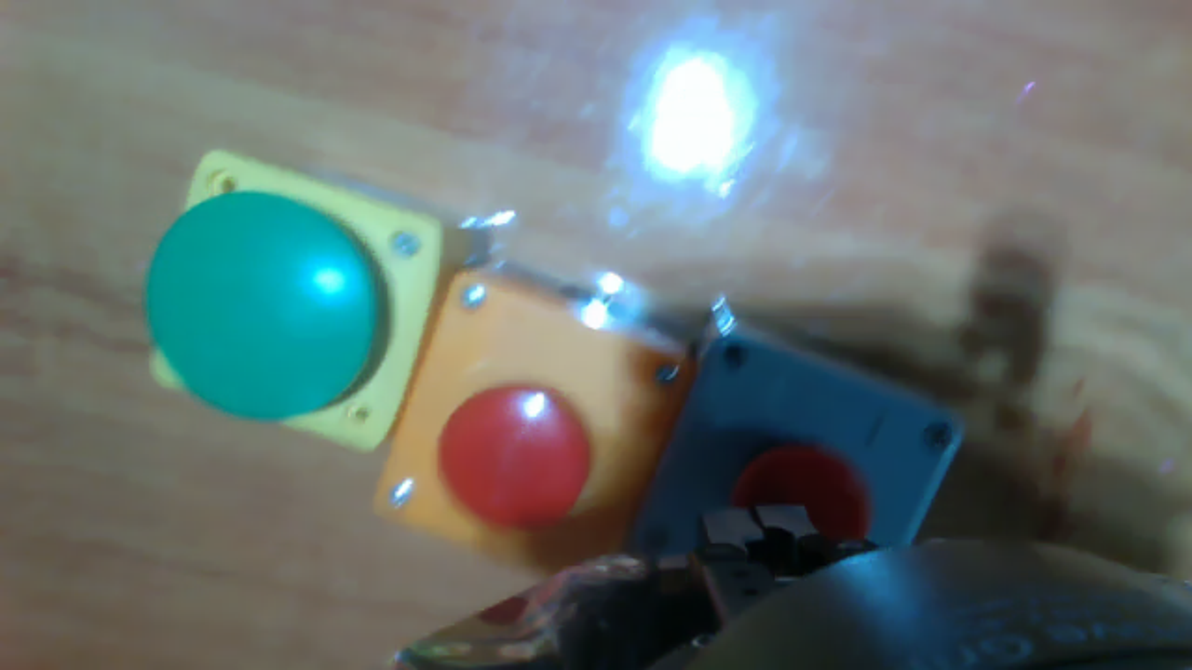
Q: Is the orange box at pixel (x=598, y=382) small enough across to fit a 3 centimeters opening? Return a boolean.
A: false
